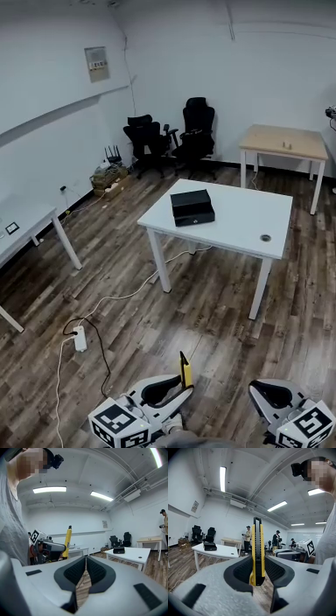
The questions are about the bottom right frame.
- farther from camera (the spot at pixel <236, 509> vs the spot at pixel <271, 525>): The spot at pixel <271, 525>
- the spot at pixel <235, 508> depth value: 10 feet
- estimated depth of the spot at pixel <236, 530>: 11 feet
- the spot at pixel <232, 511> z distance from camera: 10 feet
